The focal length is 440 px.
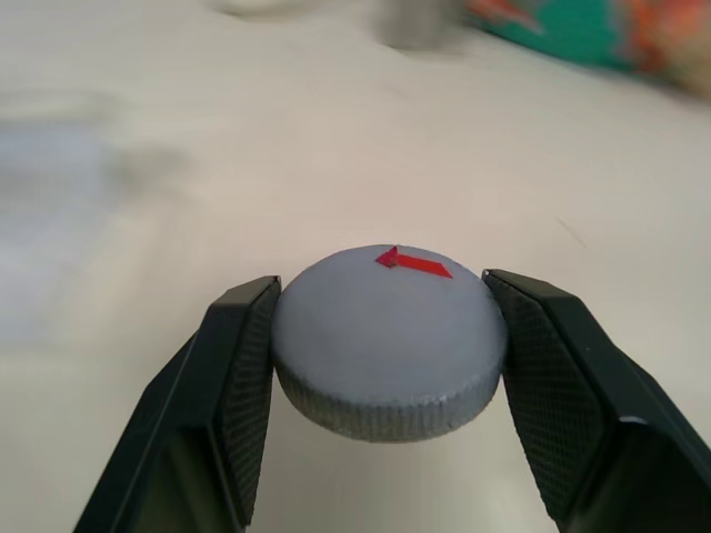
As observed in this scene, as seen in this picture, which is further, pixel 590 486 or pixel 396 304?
pixel 396 304

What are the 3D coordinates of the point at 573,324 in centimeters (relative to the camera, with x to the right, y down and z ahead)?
(3.5, 0.9, 6.9)

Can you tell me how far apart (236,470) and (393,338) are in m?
0.033

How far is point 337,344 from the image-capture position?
0.257 ft

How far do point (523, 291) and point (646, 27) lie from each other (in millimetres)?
417

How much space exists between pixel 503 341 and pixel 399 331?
2.1 centimetres

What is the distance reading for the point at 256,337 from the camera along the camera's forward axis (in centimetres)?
7.5

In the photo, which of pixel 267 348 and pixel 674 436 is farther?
pixel 267 348

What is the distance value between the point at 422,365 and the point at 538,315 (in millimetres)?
21

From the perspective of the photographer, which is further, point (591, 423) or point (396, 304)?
point (396, 304)

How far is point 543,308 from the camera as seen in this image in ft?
0.239

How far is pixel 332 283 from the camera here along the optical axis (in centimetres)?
9.1

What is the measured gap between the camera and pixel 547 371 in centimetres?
7.0

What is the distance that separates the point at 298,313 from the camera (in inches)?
3.41

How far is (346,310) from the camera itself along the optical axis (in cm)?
8.4

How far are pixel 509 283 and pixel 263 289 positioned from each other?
0.158 ft

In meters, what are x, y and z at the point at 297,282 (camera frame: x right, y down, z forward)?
(-0.011, 0.004, 0.094)

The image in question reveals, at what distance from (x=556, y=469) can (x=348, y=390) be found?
3.4 cm

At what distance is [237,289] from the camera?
8.5cm

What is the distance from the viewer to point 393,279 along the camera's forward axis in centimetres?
9.0

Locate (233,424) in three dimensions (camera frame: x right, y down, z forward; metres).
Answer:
(-0.016, 0.023, 0.063)
